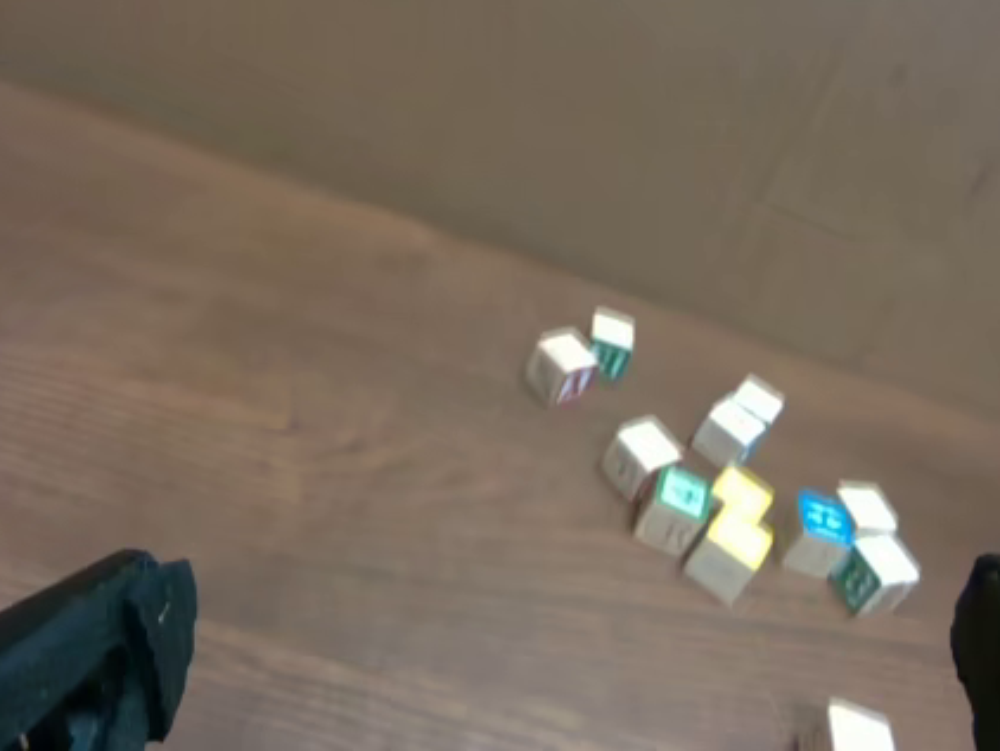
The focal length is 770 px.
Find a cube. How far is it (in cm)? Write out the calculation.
Pixel: (676, 503)
Endpoints: (657, 549), (692, 473)
Span in pixels = √((692 − 657)² + (549 − 473)²) = 84 px
Real span ≈ 4.5 cm
Distance from the camera = focal length × real span ÷ span in pixels = 770 × 4.5 ÷ 84 = 41.2 cm
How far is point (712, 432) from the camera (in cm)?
48.9
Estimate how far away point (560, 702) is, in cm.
32.8
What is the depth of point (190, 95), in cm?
62.3
